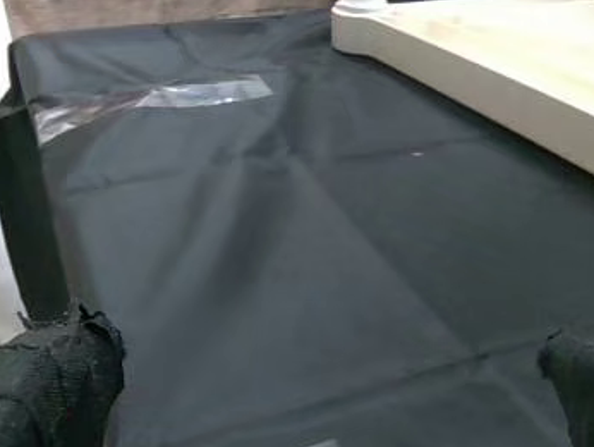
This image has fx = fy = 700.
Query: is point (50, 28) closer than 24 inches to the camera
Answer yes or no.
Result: no
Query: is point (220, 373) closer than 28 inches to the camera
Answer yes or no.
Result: yes
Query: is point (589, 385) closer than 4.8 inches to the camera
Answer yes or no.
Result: yes
